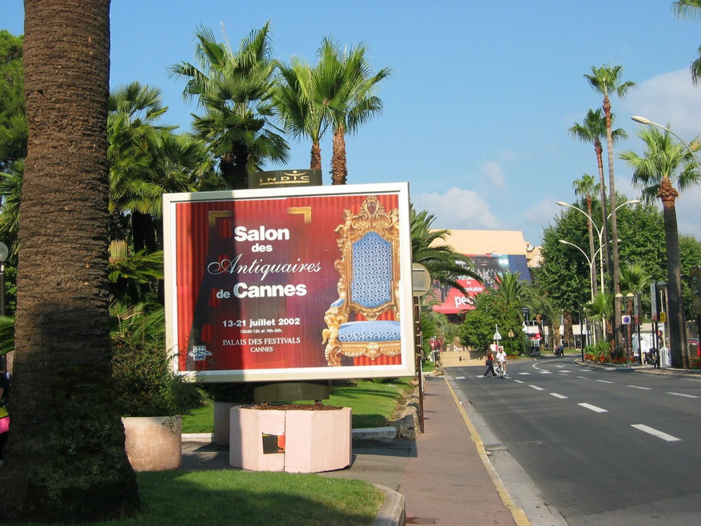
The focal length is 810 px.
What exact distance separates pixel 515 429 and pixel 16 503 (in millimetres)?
12376

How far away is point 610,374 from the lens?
39.7 metres

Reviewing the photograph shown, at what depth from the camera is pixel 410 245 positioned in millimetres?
10305

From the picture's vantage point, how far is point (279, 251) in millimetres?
10539

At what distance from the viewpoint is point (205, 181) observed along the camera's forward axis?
2647cm

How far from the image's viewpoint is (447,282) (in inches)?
1374

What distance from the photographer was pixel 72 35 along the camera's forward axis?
6.67 m

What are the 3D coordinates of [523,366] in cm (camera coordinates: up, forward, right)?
(-767, 6025, 1278)

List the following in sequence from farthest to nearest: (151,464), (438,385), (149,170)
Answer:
(438,385) → (149,170) → (151,464)

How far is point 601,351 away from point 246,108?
47620mm

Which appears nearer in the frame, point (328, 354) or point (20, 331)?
point (20, 331)

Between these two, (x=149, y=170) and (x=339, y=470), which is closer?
(x=339, y=470)

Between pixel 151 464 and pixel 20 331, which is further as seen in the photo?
pixel 151 464

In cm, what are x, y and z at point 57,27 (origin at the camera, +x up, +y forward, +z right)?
(192, 664, -239)

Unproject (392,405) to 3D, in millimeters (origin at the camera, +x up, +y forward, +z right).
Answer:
(-3614, 20734, 1071)

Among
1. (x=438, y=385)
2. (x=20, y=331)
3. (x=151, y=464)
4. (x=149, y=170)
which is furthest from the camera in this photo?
(x=438, y=385)

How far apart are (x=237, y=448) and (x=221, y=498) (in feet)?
10.1

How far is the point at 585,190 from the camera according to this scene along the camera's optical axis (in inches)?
3123

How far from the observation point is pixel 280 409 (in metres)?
10.4

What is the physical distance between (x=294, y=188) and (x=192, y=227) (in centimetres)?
144

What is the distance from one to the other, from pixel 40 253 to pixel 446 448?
8.94 m

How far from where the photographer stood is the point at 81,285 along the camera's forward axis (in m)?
6.50

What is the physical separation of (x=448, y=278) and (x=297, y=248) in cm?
2506
